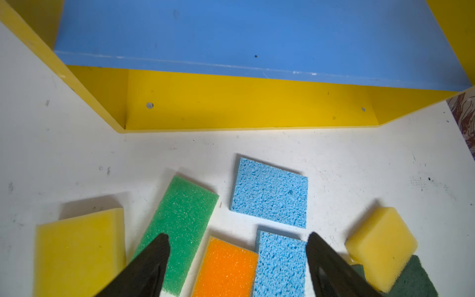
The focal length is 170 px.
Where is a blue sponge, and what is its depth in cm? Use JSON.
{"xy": [269, 196], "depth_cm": 25.5}
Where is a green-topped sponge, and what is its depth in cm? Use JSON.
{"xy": [182, 215], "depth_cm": 21.4}
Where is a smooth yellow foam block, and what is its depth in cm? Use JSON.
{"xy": [381, 245], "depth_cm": 26.6}
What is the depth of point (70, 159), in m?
0.22
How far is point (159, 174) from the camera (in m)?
0.24
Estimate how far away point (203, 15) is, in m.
0.15
